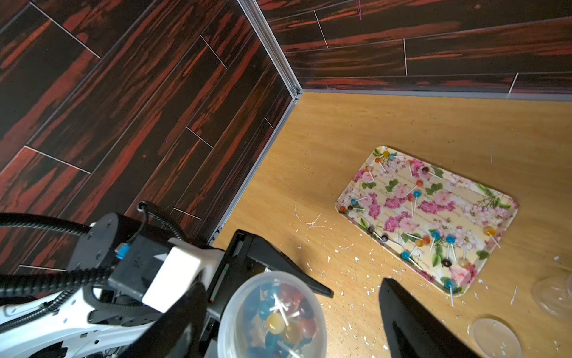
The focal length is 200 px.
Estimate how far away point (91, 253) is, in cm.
17.4
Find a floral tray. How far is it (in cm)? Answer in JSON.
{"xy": [507, 201], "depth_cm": 38.1}
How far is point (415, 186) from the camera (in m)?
0.473
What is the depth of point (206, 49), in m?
0.611
